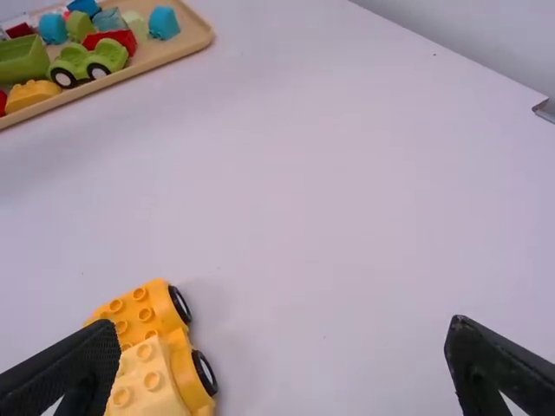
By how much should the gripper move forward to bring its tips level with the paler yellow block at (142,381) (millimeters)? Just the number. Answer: 47
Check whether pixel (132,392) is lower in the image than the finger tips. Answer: yes
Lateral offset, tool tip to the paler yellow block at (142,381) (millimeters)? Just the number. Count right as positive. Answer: -70
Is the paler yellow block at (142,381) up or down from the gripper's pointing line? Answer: down
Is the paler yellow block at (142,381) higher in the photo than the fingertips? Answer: no
